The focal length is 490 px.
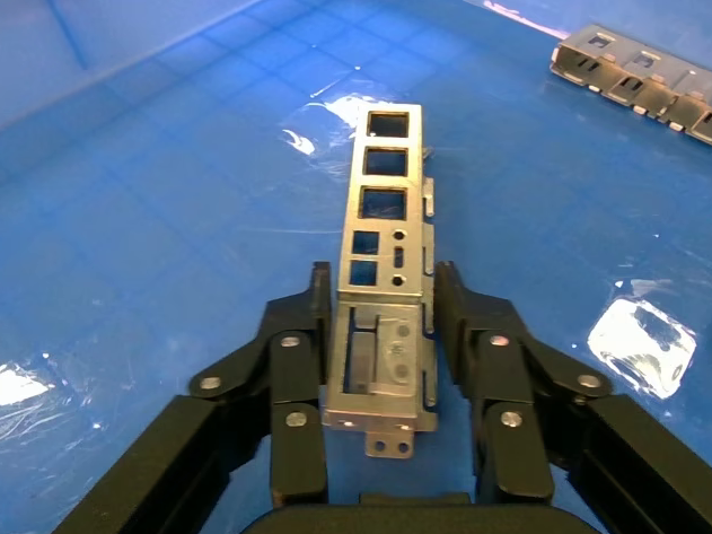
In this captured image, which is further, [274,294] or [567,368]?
[274,294]

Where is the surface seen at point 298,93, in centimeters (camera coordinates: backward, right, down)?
(-23.4, -2.7, -8.3)

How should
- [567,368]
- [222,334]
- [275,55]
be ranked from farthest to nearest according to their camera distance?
[275,55], [222,334], [567,368]

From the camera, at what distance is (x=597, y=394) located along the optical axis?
10.3 centimetres

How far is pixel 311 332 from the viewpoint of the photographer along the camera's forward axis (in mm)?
126

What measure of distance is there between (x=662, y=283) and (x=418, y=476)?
0.374 ft

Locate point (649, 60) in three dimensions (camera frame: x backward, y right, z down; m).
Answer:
(-0.228, 0.136, -0.096)

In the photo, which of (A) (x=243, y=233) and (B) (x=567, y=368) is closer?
(B) (x=567, y=368)

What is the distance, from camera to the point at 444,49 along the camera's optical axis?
252 millimetres

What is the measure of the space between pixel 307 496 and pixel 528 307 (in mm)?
119

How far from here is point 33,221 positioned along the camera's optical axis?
0.637 ft

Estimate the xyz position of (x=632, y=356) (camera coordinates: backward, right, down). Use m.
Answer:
(-0.164, 0.093, 0.030)

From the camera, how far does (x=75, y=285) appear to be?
0.587 ft

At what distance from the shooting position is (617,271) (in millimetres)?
181

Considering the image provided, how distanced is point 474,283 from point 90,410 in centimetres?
13.6

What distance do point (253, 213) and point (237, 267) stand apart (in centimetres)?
2.5

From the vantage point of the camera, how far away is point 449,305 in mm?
142

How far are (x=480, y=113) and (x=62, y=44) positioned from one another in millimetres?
193

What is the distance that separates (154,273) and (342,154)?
0.092 metres

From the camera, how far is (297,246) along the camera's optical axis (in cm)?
18.8

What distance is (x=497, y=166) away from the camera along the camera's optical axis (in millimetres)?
209

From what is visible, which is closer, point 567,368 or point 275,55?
point 567,368

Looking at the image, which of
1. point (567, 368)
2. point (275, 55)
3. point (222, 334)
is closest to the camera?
point (567, 368)
